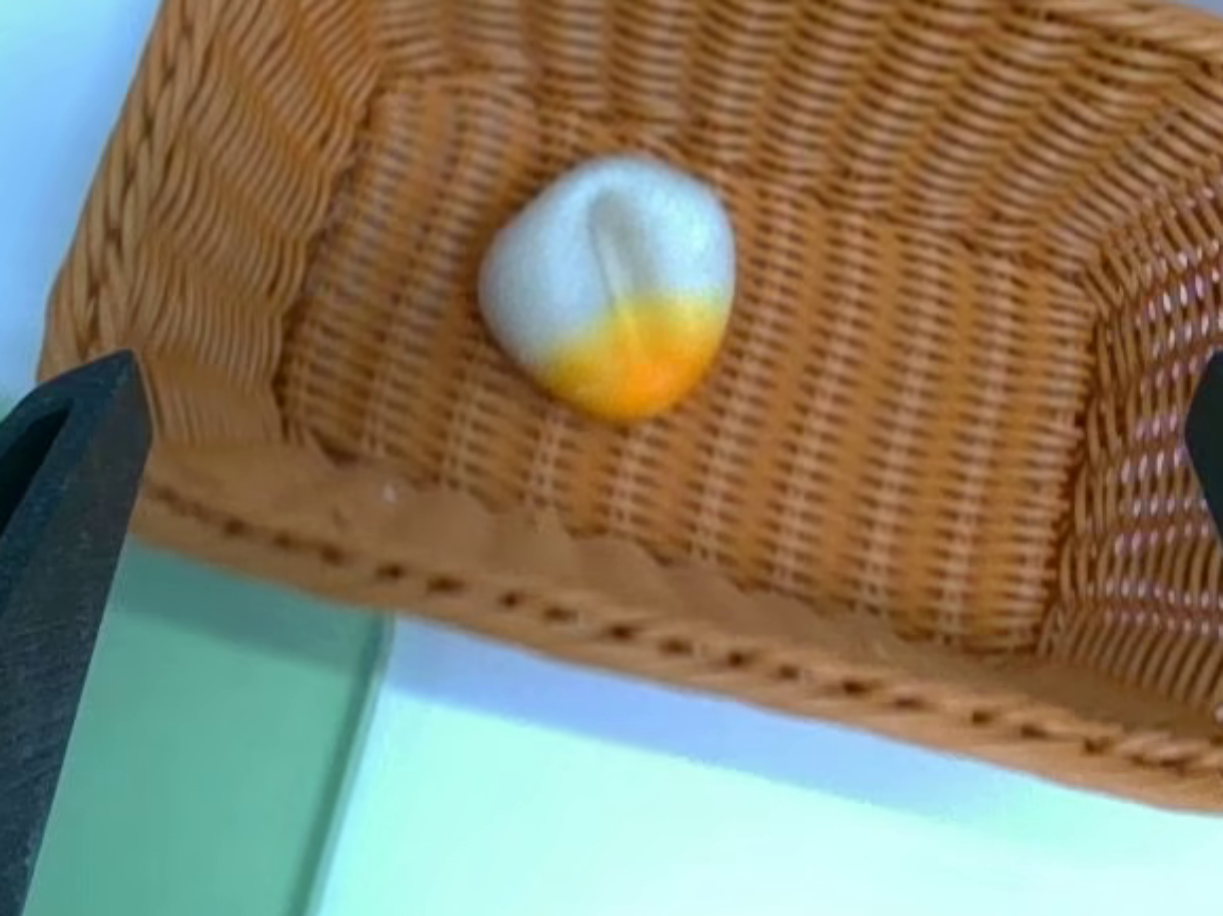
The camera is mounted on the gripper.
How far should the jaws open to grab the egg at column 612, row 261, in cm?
6.6 centimeters.
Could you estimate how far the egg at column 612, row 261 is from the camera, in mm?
345 millimeters.
